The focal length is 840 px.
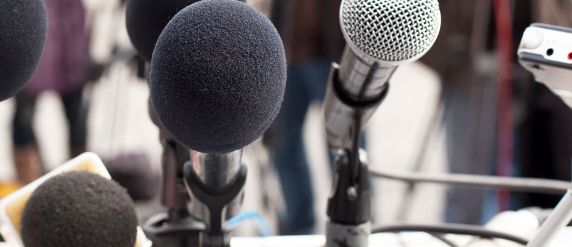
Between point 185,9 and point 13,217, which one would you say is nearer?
point 185,9

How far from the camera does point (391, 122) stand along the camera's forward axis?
12.8ft

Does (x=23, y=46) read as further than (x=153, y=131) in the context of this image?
No

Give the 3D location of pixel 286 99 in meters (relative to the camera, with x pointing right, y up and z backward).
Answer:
(0.00, 0.06, -1.98)

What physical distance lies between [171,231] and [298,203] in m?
1.42

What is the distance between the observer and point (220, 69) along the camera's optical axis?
17.3 inches

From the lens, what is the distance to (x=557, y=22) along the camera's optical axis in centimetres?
159

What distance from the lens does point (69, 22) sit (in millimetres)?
2093

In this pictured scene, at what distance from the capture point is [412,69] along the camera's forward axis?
206 inches

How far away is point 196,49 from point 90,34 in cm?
176

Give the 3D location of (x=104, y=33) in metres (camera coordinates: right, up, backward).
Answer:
(-1.07, 0.54, -4.90)

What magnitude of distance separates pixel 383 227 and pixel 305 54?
44.8 inches

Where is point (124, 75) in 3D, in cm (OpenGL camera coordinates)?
(-66, 20, -340)

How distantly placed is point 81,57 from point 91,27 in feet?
0.29

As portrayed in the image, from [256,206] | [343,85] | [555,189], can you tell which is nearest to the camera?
[343,85]

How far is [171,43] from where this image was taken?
1.47 feet

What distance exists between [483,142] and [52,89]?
1.06 metres

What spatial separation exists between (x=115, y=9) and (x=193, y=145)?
150cm

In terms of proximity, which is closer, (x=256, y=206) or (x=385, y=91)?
(x=385, y=91)

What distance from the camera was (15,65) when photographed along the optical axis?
20.7 inches

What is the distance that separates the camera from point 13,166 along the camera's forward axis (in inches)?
90.9

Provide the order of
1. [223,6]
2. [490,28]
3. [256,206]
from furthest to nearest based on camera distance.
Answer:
[256,206]
[490,28]
[223,6]

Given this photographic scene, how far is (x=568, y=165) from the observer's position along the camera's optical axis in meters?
1.72
